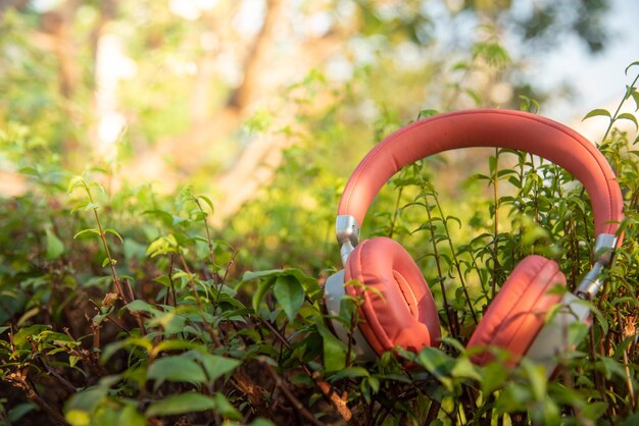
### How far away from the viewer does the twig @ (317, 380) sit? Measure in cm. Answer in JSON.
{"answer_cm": 53}

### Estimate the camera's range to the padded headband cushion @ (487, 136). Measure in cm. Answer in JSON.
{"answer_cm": 59}

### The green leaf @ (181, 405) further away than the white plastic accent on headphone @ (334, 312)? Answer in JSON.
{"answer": false}

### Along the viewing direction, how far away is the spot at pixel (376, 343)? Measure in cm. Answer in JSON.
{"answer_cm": 52}

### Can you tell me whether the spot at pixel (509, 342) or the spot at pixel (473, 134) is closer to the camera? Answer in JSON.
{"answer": "spot at pixel (509, 342)"}

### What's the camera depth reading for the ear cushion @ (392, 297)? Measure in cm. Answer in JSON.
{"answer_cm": 52}

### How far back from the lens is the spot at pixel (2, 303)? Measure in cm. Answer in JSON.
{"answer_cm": 71}

